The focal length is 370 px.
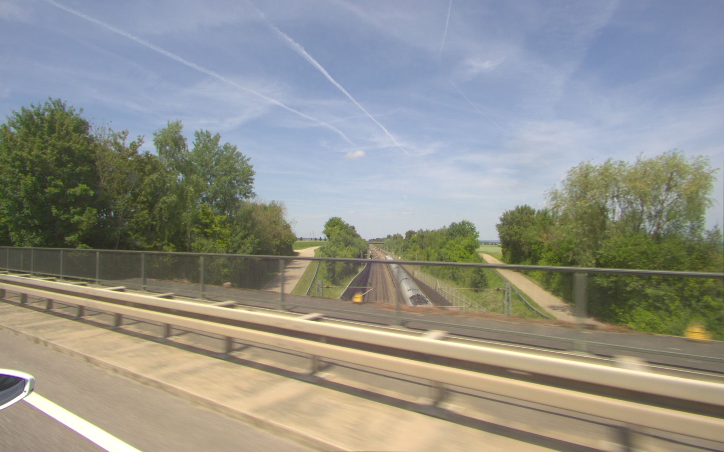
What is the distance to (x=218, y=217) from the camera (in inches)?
1579

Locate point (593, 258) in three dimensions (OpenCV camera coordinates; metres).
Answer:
(17.96, 1.95, 28.73)

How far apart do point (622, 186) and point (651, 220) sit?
4443mm

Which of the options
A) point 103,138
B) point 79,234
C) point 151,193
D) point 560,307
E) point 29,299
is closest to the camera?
point 29,299

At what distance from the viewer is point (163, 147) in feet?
84.7

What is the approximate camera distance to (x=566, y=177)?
3204cm

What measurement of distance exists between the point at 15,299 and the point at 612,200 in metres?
35.7

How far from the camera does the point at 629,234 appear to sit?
1076 inches

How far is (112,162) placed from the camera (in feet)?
70.1

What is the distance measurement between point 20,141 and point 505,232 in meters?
59.8

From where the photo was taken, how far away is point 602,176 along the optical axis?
28003 millimetres

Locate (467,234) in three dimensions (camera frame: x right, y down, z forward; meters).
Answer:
(22.44, 0.28, 79.60)

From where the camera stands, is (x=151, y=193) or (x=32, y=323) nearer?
(x=32, y=323)

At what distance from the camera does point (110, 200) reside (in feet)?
69.4

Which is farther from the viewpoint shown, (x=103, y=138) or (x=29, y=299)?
(x=103, y=138)

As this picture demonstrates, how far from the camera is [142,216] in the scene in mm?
23637

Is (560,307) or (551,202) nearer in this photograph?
(551,202)

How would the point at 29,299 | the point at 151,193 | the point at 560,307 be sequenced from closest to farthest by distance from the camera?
the point at 29,299
the point at 151,193
the point at 560,307

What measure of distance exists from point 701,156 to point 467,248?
1524 inches

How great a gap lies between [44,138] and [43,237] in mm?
4928

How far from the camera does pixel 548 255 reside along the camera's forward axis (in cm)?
4422

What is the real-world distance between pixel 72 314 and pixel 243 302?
9.71 feet

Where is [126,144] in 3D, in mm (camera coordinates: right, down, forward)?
(-15205, -5496, 23869)
